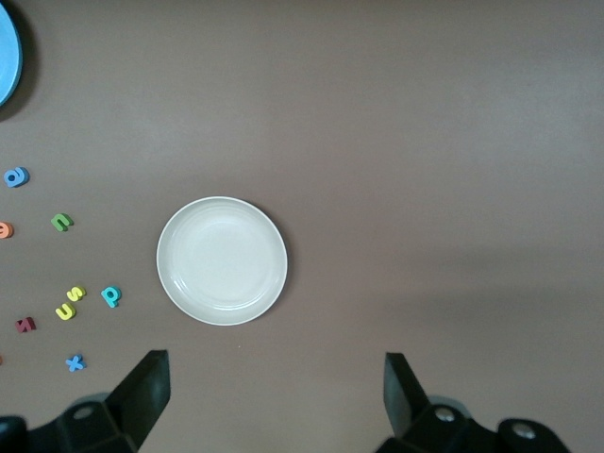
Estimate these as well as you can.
the beige plate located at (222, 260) left/right from fingers ... left 11 centimeters
approach-axis distance from the gripper tips to the beige plate ... 40 centimeters
